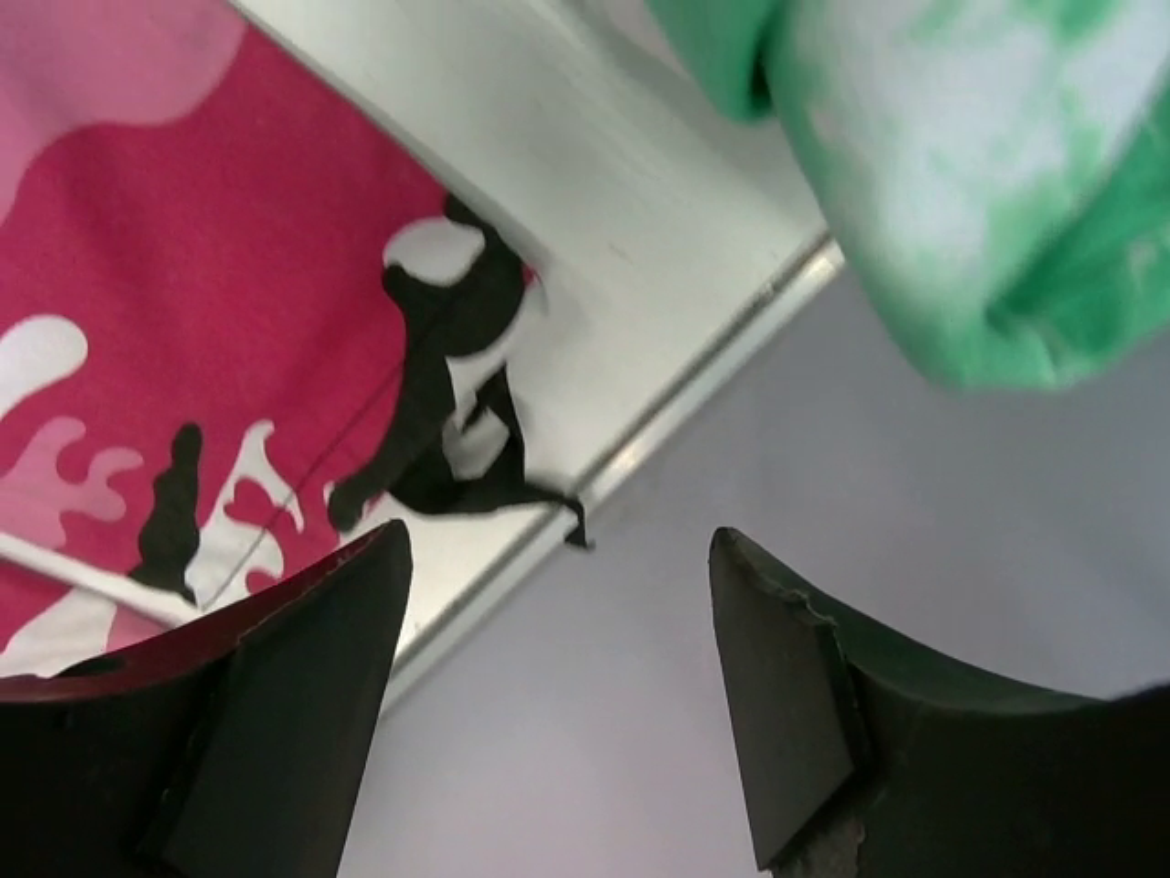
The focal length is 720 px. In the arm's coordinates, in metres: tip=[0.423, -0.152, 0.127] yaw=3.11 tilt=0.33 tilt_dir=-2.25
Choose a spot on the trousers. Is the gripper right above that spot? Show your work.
Trousers: at (220, 275)
Where the gripper would land: (502, 312)
Error right in the picture ≈ -0.083 m
Error up in the picture ≈ 0.017 m
Picture right, in the arm's axes = (cos(yaw), sin(yaw)) = (cos(3.11), sin(3.11)) = (-1.000, 0.032)
Picture up, in the arm's axes = (-sin(yaw), cos(yaw)) = (-0.032, -1.000)
Move = error right · picture right + error up · picture up = -0.083 · (-1.000, 0.032) + 0.017 · (-0.032, -1.000) = (0.082, -0.020) m
Target = tip + move = (0.423, -0.152) + (0.082, -0.020) = (0.505, -0.172) m
Distance to move = √(0.082² + (-0.020)²) = 0.084 m
Lined up (within 0.02 m)? 0.084 ≥ 0.02, so no
